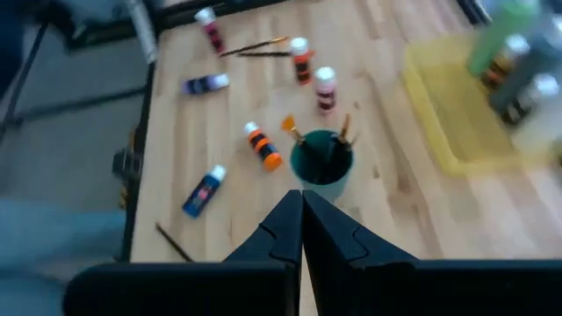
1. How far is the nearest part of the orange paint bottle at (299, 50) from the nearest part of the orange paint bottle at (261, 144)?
133 millimetres.
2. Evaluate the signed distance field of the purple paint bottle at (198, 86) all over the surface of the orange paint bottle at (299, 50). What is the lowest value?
148 millimetres.
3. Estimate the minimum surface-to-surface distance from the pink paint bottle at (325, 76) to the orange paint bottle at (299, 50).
65 millimetres.
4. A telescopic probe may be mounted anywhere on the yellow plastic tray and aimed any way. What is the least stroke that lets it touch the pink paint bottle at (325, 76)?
134 millimetres.
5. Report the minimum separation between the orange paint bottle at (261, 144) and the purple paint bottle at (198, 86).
133 millimetres.
